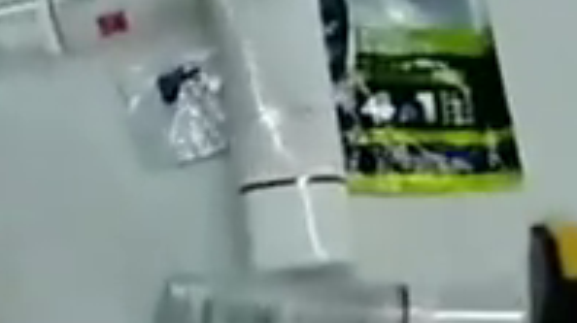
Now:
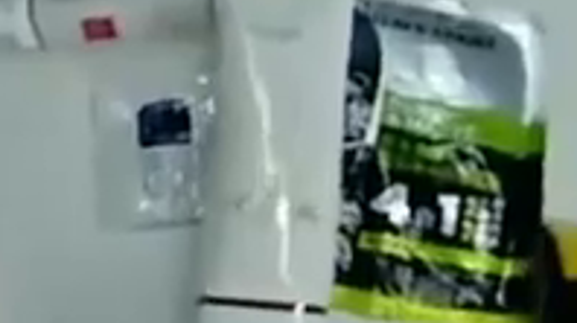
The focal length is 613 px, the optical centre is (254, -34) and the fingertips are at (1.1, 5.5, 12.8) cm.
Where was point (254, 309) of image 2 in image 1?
[292, 187]
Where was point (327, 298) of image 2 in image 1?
[344, 177]
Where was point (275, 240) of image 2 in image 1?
[292, 135]
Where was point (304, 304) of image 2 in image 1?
[327, 174]
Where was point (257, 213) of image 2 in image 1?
[274, 128]
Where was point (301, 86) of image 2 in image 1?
[286, 34]
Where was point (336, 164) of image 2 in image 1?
[327, 85]
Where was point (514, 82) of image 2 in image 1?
[460, 4]
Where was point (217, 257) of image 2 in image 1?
[249, 156]
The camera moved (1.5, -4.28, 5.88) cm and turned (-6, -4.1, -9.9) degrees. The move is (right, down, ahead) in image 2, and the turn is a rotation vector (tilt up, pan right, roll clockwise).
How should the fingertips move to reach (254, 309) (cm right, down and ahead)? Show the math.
Same point in image 1: (292, 187)
Lens distortion: too large to triangulate
Estimated depth ≈ 16.3 cm
Right of the camera ≈ 0.0 cm
Down from the camera ≈ 10.3 cm
From the fingertips = (right, down, depth) − fingertips = (0.0, 10.3, 16.3) − (1.1, 5.5, 12.8) = (-1.1, 4.8, 3.5) cm
Would closing now pinch that exact spot? no
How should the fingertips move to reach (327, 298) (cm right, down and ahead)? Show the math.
Same point in image 1: (344, 177)
Lens distortion: too large to triangulate
Estimated depth ≈ 16.9 cm
Right of the camera ≈ 2.3 cm
Down from the camera ≈ 10.3 cm
From the fingertips = (right, down, depth) − fingertips = (2.3, 10.3, 16.9) − (1.1, 5.5, 12.8) = (1.2, 4.8, 4.1) cm
Would closing now pinch that exact spot? no
